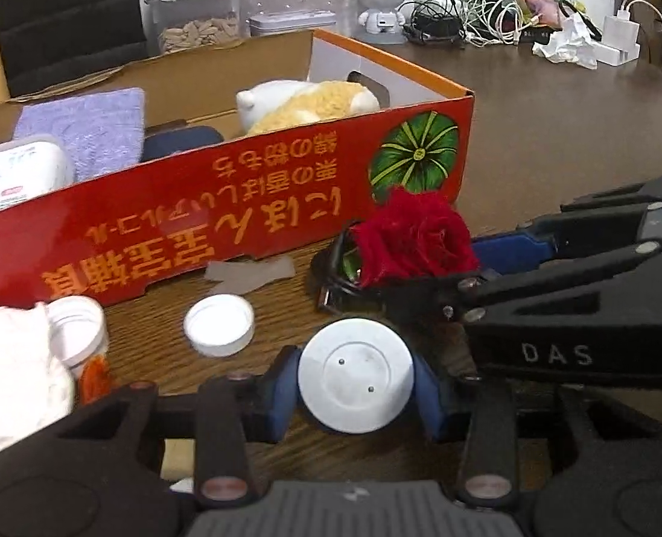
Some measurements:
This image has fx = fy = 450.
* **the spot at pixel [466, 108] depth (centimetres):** 23
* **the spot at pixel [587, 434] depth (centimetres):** 7
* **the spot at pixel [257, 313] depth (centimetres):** 20
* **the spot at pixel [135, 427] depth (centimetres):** 8
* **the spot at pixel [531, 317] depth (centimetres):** 10
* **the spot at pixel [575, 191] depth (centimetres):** 29
